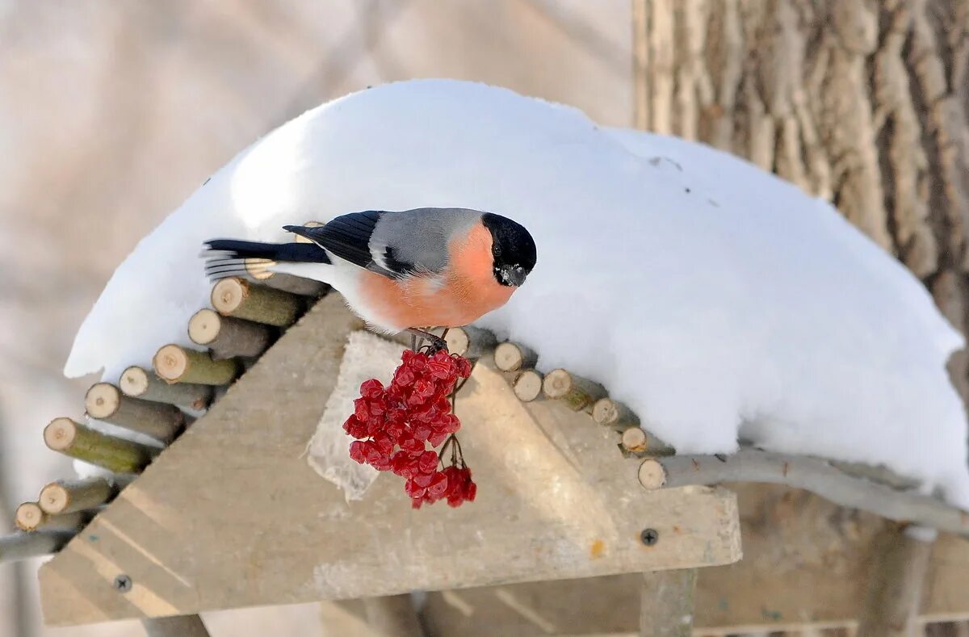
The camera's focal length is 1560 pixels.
### Please tell me how long the wooden plank at (374, 541) is. (Unit: cm) Answer in JSON.
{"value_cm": 35.5}

### Please tell me how long the bullfinch is. (Unit: cm) Answer in JSON.
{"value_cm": 14.0}

### Identify the one closer to the camera: the red berry cluster or the wooden stick at (97, 446). Answer in JSON.
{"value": "red berry cluster"}

### For a 10 cm opening, is the red berry cluster narrow enough? Answer in JSON.
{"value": true}

### For a 32 cm opening, is the wooden plank at (374, 541) narrow enough? Answer in JSON.
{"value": true}

### the bullfinch, width
(Unit: cm) Answer in JSON.
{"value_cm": 5.1}

### Which object, the bullfinch or the wooden plank at (374, 541), has more distance to the camera? Answer in JSON.
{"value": "wooden plank"}

### Based on this photo, what's the distance between the red berry cluster at (413, 427) and the wooden plank at (374, 541)? (Unit: cm) Answer in JSON.
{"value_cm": 15.1}

